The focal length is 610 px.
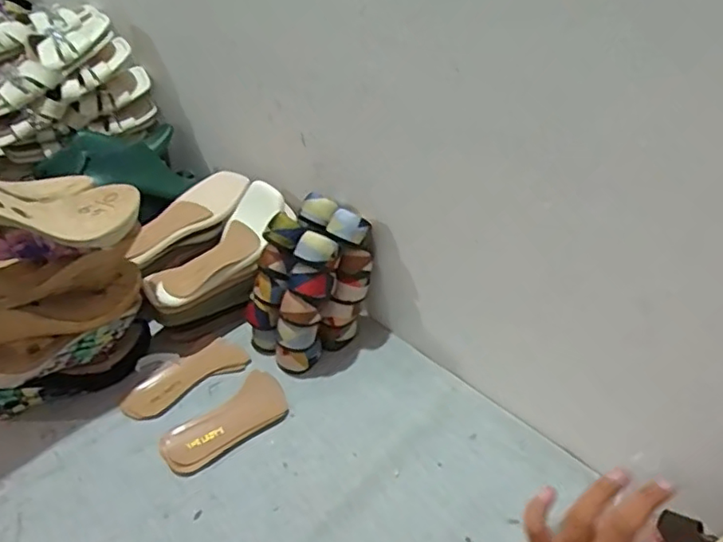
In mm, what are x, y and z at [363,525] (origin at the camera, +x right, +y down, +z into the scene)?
(2, 271, 652)

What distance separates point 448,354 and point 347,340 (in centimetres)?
14.0

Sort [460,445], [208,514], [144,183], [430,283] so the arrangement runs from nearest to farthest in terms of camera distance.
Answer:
[208,514] < [460,445] < [430,283] < [144,183]

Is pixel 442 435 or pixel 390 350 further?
pixel 390 350

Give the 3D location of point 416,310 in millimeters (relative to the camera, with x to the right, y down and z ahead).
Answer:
(74, 53, 830)

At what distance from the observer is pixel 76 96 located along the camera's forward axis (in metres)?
0.912

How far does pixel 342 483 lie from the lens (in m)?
0.687

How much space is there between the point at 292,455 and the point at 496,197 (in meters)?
0.379

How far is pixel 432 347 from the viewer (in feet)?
2.736

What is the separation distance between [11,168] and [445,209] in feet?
2.225

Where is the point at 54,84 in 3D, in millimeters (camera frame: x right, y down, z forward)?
(-453, -276, 885)

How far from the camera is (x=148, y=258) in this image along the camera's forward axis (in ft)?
2.759

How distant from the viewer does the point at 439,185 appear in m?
0.714

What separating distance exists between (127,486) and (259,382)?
0.647 ft

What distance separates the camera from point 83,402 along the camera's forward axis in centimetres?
75.9

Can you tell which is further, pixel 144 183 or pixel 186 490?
pixel 144 183

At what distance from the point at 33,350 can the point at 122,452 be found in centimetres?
15.8

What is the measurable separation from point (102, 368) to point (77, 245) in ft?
0.699

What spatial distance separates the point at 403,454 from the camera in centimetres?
71.4

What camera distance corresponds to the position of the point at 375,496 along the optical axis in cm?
67.4

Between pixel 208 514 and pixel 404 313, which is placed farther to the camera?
pixel 404 313

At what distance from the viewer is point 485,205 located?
70.6 centimetres

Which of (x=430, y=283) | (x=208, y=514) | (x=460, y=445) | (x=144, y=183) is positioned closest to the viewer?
(x=208, y=514)
